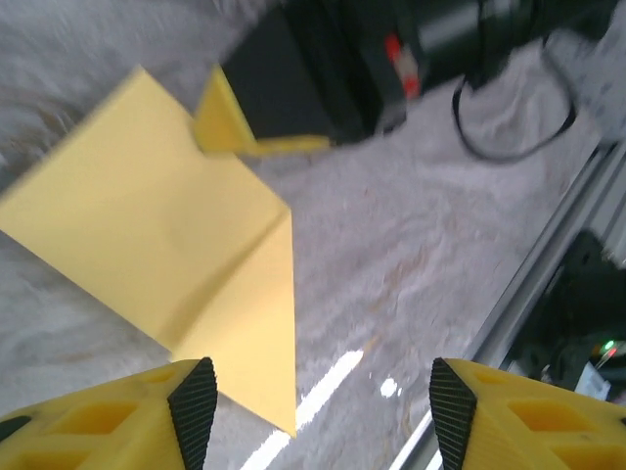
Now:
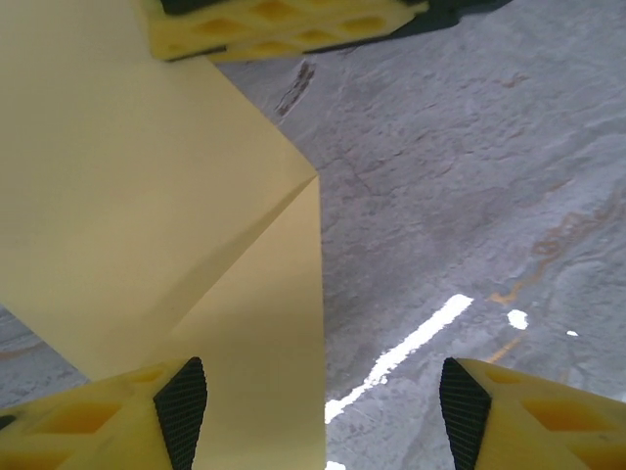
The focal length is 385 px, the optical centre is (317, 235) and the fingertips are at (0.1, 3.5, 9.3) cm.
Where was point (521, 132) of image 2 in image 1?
[373, 218]
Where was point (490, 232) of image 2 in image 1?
[362, 270]
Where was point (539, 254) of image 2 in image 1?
[387, 284]
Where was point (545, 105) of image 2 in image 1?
[382, 204]
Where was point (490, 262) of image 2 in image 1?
[363, 288]
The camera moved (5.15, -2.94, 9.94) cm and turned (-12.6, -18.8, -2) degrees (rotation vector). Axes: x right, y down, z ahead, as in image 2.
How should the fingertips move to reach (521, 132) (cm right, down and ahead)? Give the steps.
Same point in image 1: (373, 218)
Lens distortion: small
Without the rotation = (373, 218) rotated by (12.6, 18.8, 2) degrees = (522, 128)
Shift in y = 128 - 132 = -4 px, too small to triangulate
Estimated depth ≈ 15.8 cm
Right of the camera = (x - centre x) × depth / focal length = (521 - 317) × 15.8 / 385 = 8.4 cm
Down from the camera = (y - centre y) × depth / focal length = (132 - 235) × 15.8 / 385 = -4.2 cm
From the fingertips = (right, down, depth) - fingertips = (8.4, -4.2, 15.8) - (0.1, 3.5, 9.3) = (8.3, -7.7, 6.5) cm
Would closing now pinch that exact spot? no
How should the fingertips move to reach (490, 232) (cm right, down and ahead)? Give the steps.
Same point in image 1: (362, 270)
Lens distortion: small
Without the rotation = (362, 270) rotated by (12.6, 18.8, 2) degrees = (501, 188)
Shift in y = 188 - 232 = -44 px
Pixels from centre = 188 - 235 = -47 px
Depth = (focal length × move down - pixels from centre × move ahead) / shift = (385 × (-2.94) - (-47) × 9.94) / (-44) = (-1131.9 - (-467.18)) / (-44) = -664.72 / (-44) = 15.1 cm
Right of the camera = (x - centre x) × depth / focal length = (490 - 317) × 15.1 / 385 = 6.8 cm
Down from the camera = (y - centre y) × depth / focal length = (232 - 235) × 15.1 / 385 = -0.1 cm
From the fingertips = (right, down, depth) - fingertips = (6.8, -0.1, 15.1) - (0.1, 3.5, 9.3) = (6.7, -3.6, 5.8) cm
Would closing now pinch that exact spot? no
